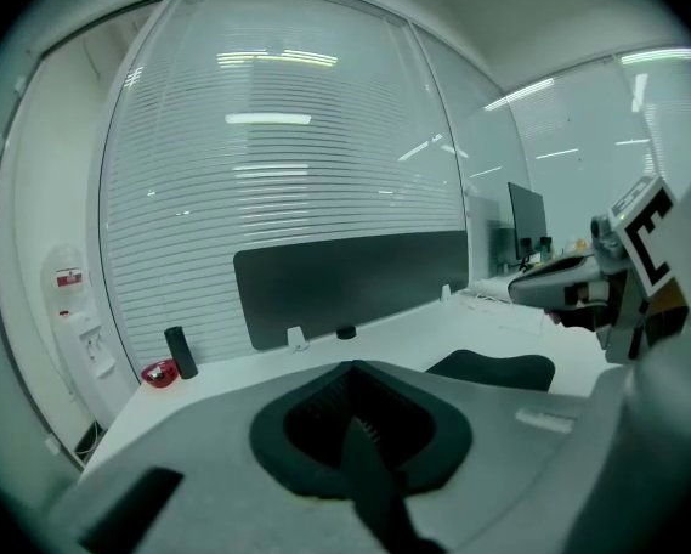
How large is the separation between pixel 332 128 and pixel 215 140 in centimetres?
31.0

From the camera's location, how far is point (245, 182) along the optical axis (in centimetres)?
37.3

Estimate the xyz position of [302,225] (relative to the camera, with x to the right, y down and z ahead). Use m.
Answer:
(-0.105, -0.128, 0.439)

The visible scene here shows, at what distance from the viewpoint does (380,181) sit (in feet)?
1.665

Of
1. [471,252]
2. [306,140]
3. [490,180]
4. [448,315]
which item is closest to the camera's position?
[306,140]

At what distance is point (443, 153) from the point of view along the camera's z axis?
0.606 metres

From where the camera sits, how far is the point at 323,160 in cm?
43.6

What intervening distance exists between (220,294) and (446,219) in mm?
771

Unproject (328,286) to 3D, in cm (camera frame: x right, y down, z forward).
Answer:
(-4.1, 2.2, 44.7)

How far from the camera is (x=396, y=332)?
1.499 ft

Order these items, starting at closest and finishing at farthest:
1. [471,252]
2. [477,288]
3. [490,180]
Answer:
[477,288] → [471,252] → [490,180]

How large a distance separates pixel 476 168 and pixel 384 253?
74.8cm

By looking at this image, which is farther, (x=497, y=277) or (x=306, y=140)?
(x=497, y=277)

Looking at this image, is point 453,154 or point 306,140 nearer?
point 306,140

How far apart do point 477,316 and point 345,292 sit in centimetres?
38.4

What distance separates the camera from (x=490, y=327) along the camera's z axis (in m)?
0.385

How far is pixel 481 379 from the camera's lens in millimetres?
237

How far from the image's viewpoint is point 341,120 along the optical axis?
0.438 m

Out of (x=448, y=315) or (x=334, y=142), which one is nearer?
(x=334, y=142)

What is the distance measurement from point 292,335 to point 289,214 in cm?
29.4

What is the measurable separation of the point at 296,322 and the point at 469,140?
1107 mm

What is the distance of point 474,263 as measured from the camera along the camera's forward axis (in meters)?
0.742

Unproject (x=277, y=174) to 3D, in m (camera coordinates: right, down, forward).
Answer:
(-0.167, -0.251, 0.398)
